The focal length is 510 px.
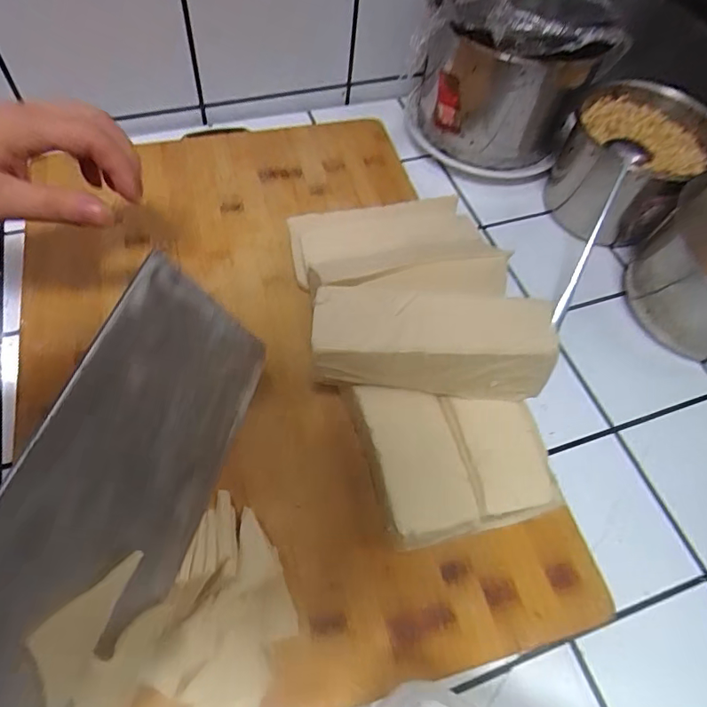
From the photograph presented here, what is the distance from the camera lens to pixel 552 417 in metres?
0.37

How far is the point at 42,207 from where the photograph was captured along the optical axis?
0.824 ft

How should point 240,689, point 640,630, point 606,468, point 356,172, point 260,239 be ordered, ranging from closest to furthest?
point 240,689, point 640,630, point 606,468, point 260,239, point 356,172

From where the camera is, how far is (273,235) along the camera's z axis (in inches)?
15.77

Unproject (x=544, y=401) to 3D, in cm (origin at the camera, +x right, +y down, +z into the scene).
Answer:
(13.5, 3.4, 37.2)

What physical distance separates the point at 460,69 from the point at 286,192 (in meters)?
0.17

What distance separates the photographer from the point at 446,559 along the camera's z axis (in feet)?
0.96

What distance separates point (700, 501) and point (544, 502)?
5.93 inches

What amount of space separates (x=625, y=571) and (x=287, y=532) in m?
0.21

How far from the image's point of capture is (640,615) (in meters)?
0.31

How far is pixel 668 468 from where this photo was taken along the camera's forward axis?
0.36m

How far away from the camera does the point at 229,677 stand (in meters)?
0.24

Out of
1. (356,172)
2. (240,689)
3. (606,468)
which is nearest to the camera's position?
(240,689)

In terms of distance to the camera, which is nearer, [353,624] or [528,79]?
[353,624]

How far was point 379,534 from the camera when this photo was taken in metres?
0.30

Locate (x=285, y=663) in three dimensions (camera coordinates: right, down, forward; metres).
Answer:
(-0.034, 0.156, 0.260)

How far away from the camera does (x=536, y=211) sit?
0.47 metres

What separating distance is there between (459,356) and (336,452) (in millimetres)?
103

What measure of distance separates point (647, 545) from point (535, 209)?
0.29 metres

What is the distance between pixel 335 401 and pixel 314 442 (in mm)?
31

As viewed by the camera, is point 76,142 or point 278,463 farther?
point 278,463

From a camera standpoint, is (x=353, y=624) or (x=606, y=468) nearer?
(x=353, y=624)

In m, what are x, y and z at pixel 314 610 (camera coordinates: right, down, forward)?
(-0.021, 0.136, 0.275)
